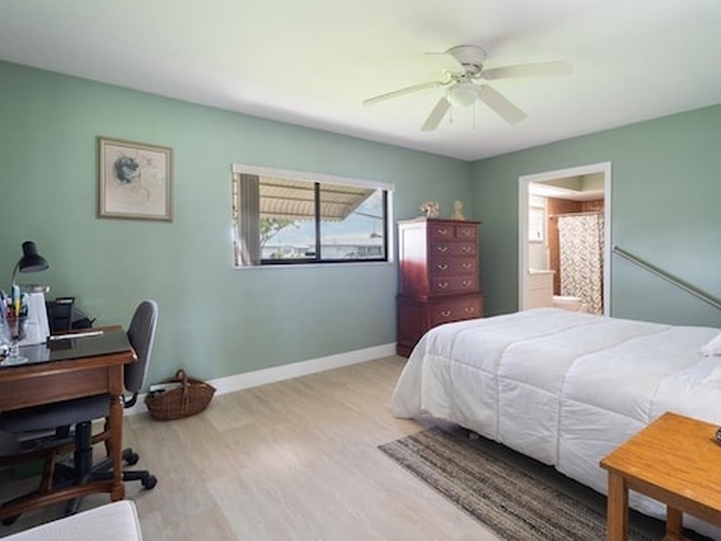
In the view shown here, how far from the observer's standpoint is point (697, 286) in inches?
124

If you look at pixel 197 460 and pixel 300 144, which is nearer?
pixel 197 460

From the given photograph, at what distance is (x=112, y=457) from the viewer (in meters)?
1.86

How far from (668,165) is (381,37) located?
9.66 feet

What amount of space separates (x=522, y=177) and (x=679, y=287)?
6.44ft

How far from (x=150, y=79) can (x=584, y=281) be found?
6.40m

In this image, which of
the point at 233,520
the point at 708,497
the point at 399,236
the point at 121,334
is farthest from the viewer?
the point at 399,236

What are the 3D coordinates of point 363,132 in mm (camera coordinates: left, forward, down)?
(-45, 3865, -1419)

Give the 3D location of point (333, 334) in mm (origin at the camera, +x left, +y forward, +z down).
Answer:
(261, 3980, 648)

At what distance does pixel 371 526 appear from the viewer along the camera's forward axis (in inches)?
68.4

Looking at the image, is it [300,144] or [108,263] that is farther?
[300,144]

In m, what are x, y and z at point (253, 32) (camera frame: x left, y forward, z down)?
(0.58, 2.10, -1.31)

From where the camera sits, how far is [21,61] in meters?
2.50

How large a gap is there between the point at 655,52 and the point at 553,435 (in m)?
2.32

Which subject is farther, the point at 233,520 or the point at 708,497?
the point at 233,520

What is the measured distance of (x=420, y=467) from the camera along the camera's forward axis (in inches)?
85.1

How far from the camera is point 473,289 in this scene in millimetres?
4519

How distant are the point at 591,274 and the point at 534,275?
1.37 metres

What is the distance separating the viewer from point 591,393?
5.59ft

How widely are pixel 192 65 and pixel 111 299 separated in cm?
173

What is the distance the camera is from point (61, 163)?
269cm

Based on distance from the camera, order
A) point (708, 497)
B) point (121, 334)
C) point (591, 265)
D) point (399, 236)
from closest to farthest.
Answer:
1. point (708, 497)
2. point (121, 334)
3. point (399, 236)
4. point (591, 265)

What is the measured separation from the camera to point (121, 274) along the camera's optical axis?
2923mm
